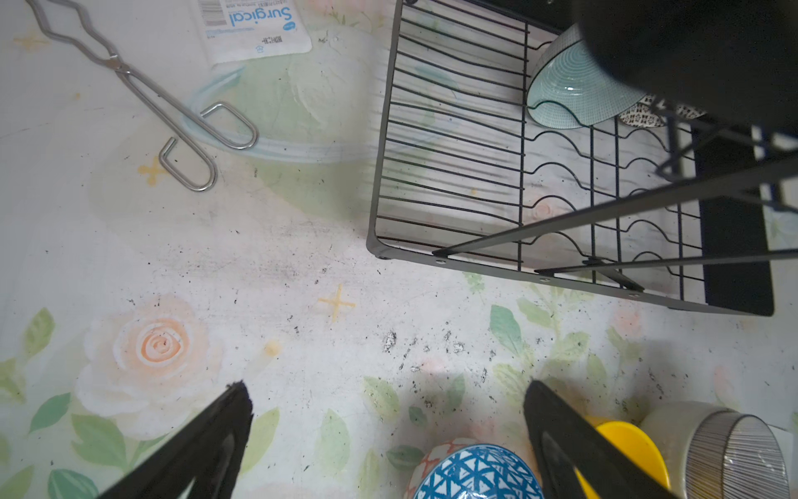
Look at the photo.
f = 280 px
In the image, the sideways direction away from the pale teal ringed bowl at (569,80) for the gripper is left.
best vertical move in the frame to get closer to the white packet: up
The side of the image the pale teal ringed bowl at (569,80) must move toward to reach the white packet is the left.
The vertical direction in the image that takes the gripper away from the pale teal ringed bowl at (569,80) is down.
